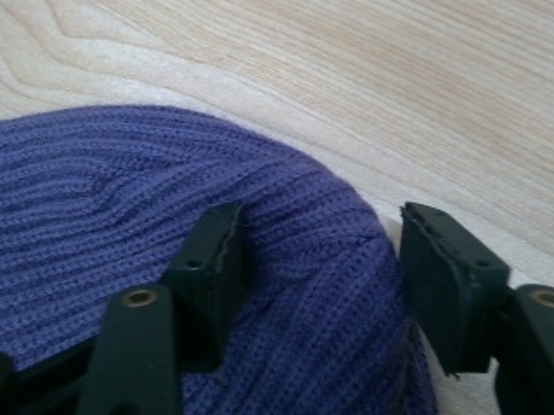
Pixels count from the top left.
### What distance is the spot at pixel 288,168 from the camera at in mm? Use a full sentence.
The depth of the spot at pixel 288,168 is 99 mm.

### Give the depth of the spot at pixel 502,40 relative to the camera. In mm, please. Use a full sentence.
Looking through the camera, the spot at pixel 502,40 is about 124 mm away.

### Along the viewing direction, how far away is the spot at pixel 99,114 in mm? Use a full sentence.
In camera coordinates, the spot at pixel 99,114 has a depth of 120 mm.

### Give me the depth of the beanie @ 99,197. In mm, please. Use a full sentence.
The beanie @ 99,197 is at a depth of 108 mm.

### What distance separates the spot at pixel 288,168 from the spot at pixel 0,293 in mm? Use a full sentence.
From the spot at pixel 288,168 to the spot at pixel 0,293 it is 82 mm.

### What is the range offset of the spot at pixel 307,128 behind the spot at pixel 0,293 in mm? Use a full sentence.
With the spot at pixel 0,293 set to zero depth, the spot at pixel 307,128 sits at 26 mm.

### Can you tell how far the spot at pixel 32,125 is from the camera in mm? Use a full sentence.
Looking through the camera, the spot at pixel 32,125 is about 123 mm away.

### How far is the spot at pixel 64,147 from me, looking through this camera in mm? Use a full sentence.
The spot at pixel 64,147 appears at a camera distance of 116 mm.

